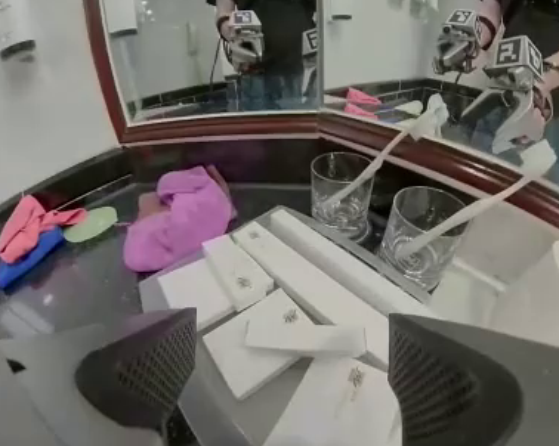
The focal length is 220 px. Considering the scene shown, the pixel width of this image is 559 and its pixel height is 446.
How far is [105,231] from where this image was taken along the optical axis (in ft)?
1.12

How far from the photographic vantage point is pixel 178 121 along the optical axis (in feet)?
1.11

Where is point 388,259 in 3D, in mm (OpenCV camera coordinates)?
(113, 39, 217)

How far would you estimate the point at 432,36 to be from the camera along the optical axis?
0.92 m

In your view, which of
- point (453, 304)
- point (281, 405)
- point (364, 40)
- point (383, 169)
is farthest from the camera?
point (364, 40)

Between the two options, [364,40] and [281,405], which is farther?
[364,40]

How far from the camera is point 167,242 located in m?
0.27

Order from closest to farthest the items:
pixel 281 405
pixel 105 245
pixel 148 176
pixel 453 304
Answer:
1. pixel 281 405
2. pixel 453 304
3. pixel 105 245
4. pixel 148 176

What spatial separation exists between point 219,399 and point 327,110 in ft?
1.10

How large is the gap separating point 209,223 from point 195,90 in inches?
56.78

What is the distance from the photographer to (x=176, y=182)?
1.163ft

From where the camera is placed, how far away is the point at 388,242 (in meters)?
0.21

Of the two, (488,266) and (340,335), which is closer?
(340,335)

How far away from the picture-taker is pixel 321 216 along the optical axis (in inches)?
11.18

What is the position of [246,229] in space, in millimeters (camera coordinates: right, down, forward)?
(-35, 7, 232)

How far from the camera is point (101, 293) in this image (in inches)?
9.74

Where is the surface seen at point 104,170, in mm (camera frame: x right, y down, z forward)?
(-358, -99, 385)

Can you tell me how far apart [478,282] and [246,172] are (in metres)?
0.38

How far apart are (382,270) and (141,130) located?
44.3cm

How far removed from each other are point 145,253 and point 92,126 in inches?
11.47

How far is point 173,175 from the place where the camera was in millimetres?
369

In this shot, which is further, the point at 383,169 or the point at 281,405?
the point at 383,169
